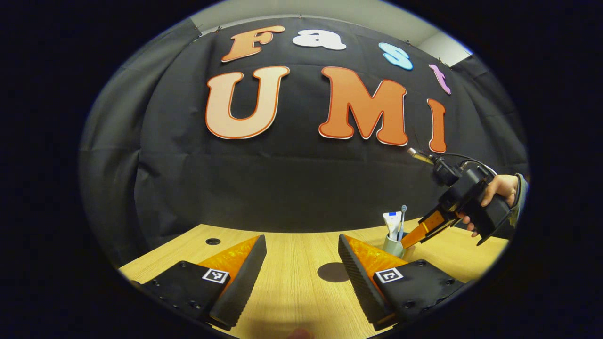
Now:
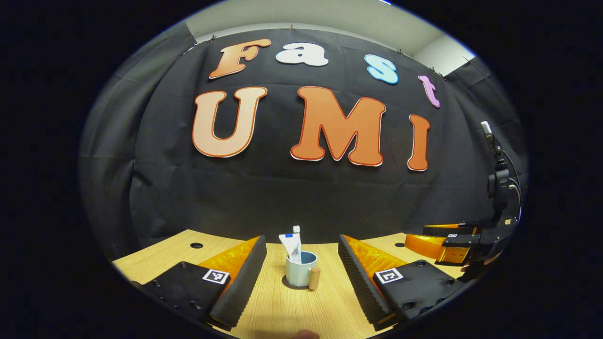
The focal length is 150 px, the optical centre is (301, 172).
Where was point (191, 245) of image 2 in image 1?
[207, 241]
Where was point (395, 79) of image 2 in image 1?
[409, 65]
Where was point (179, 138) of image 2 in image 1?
[189, 123]
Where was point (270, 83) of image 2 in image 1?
[291, 63]
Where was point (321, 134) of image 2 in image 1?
[350, 113]
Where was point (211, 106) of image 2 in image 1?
[227, 87]
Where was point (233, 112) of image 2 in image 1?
[253, 91]
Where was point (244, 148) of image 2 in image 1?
[268, 127]
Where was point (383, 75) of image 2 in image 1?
[398, 61]
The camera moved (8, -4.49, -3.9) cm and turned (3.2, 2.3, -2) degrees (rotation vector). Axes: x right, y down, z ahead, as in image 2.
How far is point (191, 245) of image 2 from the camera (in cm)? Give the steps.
In image 1: (207, 241)
Lens distortion: too large to triangulate
Depth ≈ 43.0 cm
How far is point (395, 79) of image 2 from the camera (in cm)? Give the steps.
In image 1: (409, 65)
Lens distortion: too large to triangulate
Depth ≈ 50.2 cm
